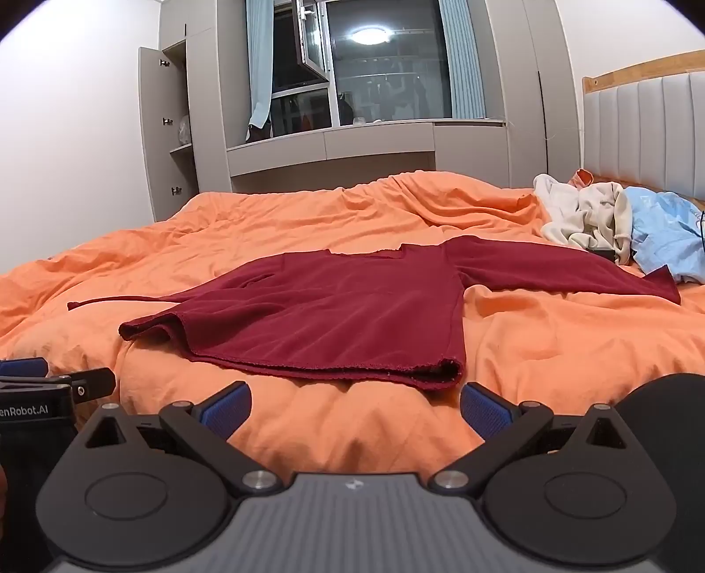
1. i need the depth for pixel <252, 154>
Its depth is about 190.0 centimetres.
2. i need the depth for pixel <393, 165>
Its depth is about 191.5 centimetres.
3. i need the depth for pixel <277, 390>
Its depth is about 23.5 centimetres.
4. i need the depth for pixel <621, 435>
Its depth is about 6.0 centimetres.
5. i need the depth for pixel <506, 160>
Its depth is about 170.5 centimetres.
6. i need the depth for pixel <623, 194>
Its depth is about 51.1 centimetres.
